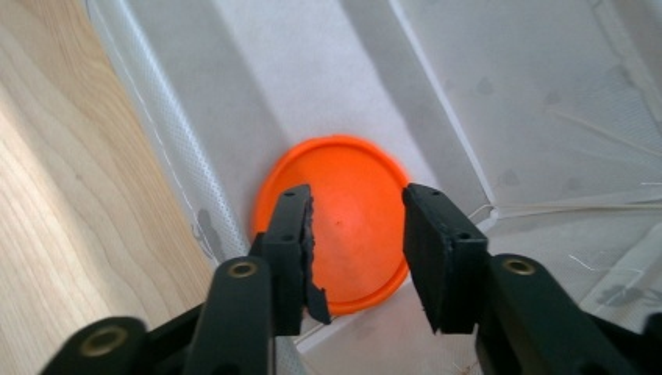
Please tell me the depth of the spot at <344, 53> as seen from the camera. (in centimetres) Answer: 34.1 centimeters.
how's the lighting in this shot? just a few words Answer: bright, with some soft shadows
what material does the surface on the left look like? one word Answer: wood
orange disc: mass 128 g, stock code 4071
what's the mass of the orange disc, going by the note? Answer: 128 g
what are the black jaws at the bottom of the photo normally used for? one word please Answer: gripping
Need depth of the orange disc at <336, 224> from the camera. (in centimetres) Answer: 27.8 centimeters.
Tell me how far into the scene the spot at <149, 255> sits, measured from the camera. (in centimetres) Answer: 25.8 centimeters.
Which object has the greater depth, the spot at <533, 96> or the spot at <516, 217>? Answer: The spot at <516, 217>.
